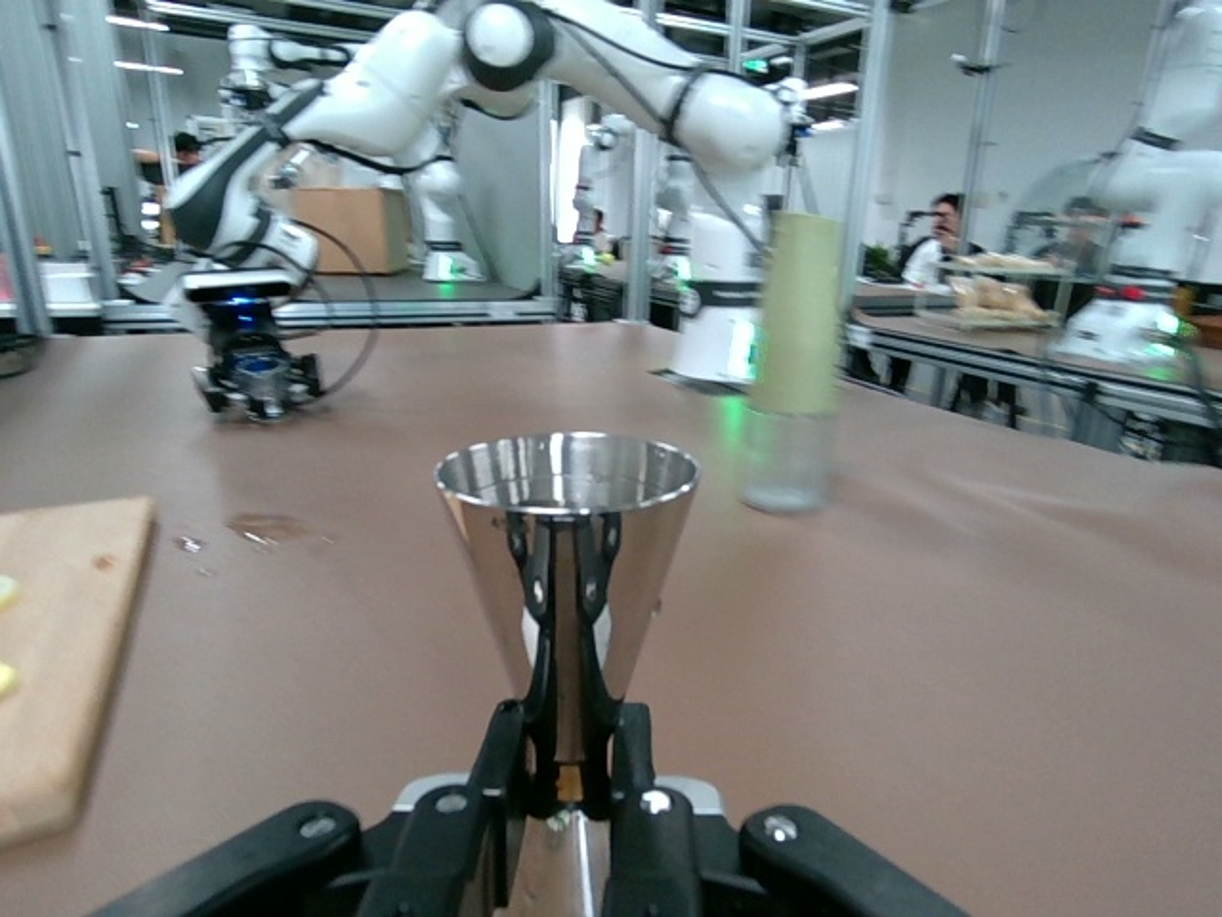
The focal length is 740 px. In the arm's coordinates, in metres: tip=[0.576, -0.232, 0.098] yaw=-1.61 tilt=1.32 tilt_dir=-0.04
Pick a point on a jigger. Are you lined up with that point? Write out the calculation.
Jigger: pixel (568, 575)
Going straight down, the gripper lands: below the picture
Error right in the picture ≈ 0.002 m
Error up in the picture ≈ -0.025 m (measured in the arm's xy plane; from this camera angle, the point appears above the landing spot)
Picture right, in the arm's axes = (cos(yaw), sin(yaw)) = (cos(-1.61), sin(-1.61)) = (-0.039, -0.999)
Picture up, in the arm's axes = (-sin(yaw), cos(yaw)) = (0.999, -0.039)
Move = error right × picture right + error up × picture up = 0.002 × (-0.039, -0.999) + (-0.025) × (0.999, -0.039) = (-0.025, -0.001) m
Target = tip + move = (0.576, -0.232) + (-0.025, -0.001) = (0.551, -0.233) m
Distance to move = √((-0.025)² + (-0.001)²) = 0.025 m
Lined up (within 0.02 m)? 0.025 ≥ 0.02, so no
